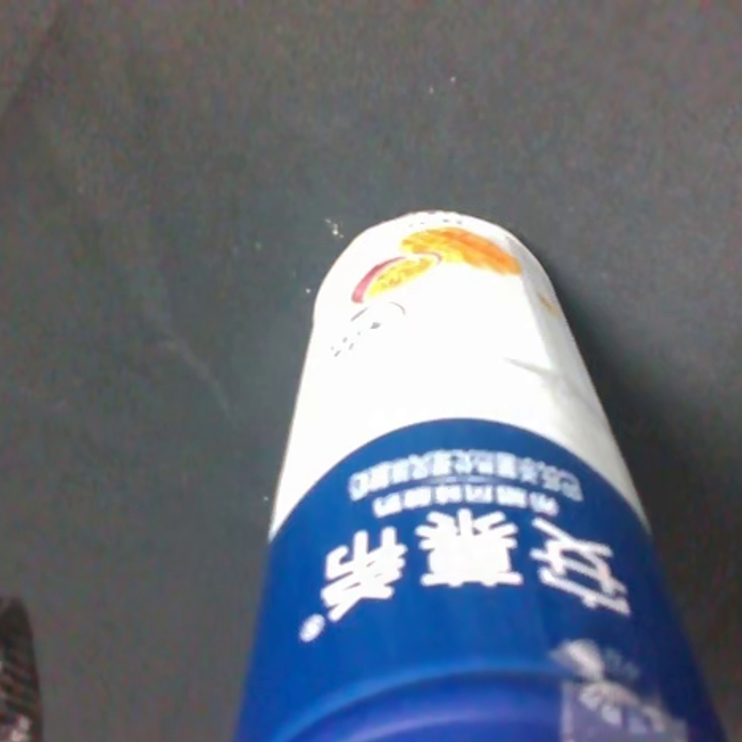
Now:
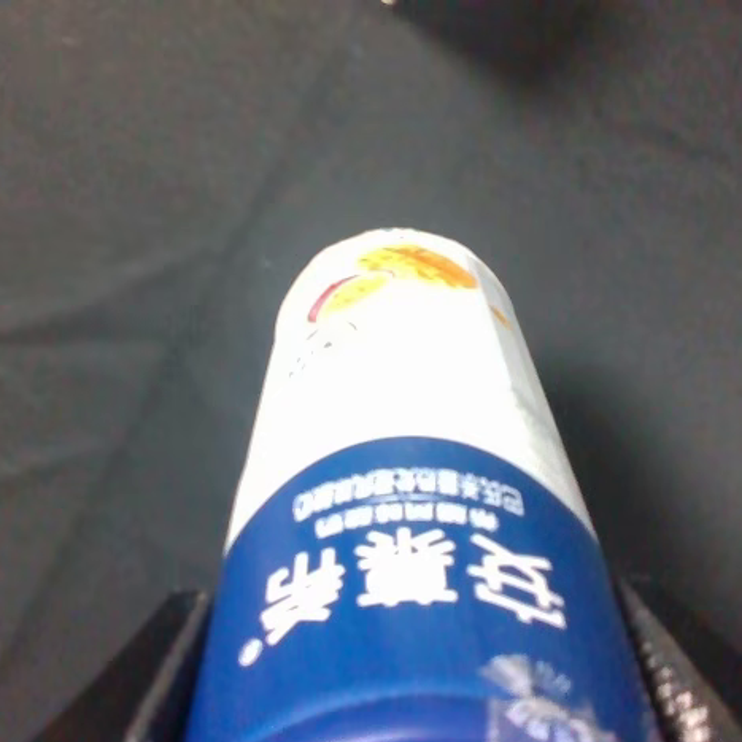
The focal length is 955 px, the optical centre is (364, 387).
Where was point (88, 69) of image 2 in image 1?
out of view
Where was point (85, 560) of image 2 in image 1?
out of view
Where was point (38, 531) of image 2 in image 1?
out of view
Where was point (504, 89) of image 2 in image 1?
out of view
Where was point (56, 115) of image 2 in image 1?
out of view
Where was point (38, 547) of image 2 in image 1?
out of view
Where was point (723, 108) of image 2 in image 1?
out of view
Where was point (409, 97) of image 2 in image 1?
out of view
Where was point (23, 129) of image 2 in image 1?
out of view
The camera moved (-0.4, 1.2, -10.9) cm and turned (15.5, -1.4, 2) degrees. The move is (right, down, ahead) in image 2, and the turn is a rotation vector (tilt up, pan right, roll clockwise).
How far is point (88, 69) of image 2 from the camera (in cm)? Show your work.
Match in image 1: out of view, so can't triangulate
Depth by eye ~ 29.8 cm
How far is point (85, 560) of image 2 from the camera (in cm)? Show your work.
Match in image 1: out of view, so can't triangulate
Depth by eye ~ 32.3 cm
